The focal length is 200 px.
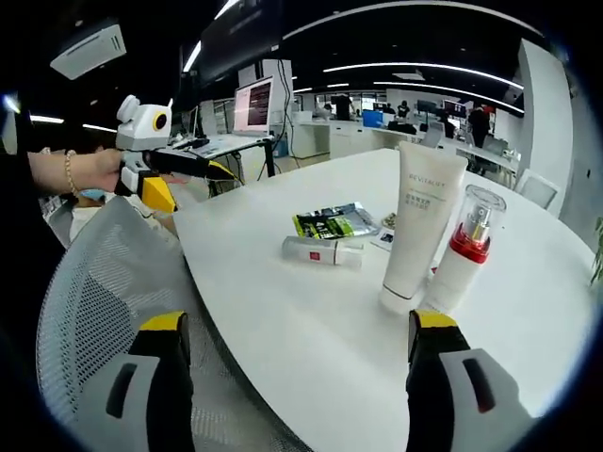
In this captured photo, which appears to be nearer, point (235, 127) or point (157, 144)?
point (157, 144)

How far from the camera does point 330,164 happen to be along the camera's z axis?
77.9 centimetres

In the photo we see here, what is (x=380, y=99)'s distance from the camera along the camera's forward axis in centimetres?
454.7

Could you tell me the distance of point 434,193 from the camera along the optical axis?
134mm

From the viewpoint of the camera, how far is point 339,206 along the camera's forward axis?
0.447 meters

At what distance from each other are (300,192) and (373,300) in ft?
1.240

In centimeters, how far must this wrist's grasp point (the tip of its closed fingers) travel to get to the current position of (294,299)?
12.8

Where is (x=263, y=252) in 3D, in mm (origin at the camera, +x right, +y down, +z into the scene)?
(-60, 45, 336)

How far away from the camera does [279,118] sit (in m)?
3.919

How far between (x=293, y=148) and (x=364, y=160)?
3.114 meters

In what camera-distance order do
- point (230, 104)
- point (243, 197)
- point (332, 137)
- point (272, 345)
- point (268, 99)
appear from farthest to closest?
point (230, 104) > point (332, 137) > point (268, 99) > point (243, 197) > point (272, 345)

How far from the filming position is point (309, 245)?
0.297 meters

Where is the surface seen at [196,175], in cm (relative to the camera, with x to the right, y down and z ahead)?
(-15.8, -8.0, 27.5)

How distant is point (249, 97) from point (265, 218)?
614 millimetres

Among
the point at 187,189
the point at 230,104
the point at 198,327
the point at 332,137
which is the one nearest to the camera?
the point at 198,327

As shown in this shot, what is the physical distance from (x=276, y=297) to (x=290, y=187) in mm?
390

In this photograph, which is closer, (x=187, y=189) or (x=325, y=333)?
(x=325, y=333)

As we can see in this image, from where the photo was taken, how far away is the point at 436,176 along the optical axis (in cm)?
12.8

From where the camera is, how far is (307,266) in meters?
0.299

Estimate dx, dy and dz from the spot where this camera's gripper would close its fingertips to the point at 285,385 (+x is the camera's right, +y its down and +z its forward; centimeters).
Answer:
(-2.4, 10.2, 2.3)

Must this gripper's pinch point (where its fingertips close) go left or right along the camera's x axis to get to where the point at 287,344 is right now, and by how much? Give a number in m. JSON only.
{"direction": "left", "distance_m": 0.023}

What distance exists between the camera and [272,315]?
0.749 feet

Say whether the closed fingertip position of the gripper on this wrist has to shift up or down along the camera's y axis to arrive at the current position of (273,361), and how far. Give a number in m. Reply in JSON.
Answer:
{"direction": "down", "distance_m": 0.087}

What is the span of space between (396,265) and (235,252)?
26.5 centimetres

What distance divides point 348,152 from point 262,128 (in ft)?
7.952

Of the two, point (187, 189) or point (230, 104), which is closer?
point (187, 189)

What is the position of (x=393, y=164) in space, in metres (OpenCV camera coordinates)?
(0.414, -0.272, 0.769)
